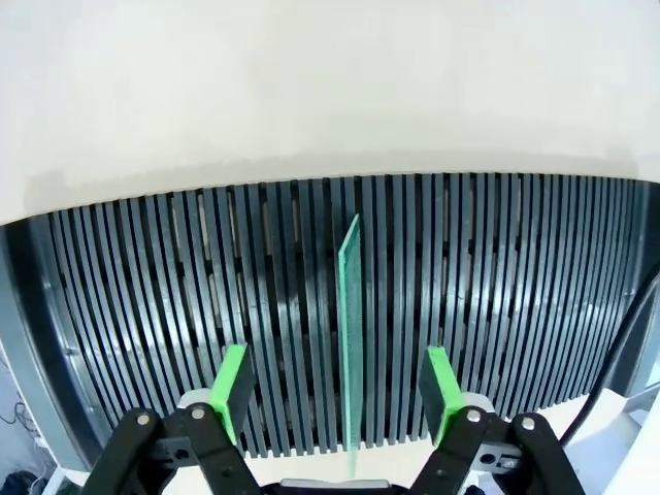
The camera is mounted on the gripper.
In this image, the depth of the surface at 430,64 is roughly 19 cm.
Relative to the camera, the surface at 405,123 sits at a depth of 20 cm.
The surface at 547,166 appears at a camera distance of 21 cm.
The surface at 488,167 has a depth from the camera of 21 cm.
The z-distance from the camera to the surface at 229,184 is 20 cm.
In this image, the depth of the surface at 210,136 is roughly 19 cm.
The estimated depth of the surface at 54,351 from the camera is 18 cm.
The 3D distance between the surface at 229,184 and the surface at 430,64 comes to 13 cm.
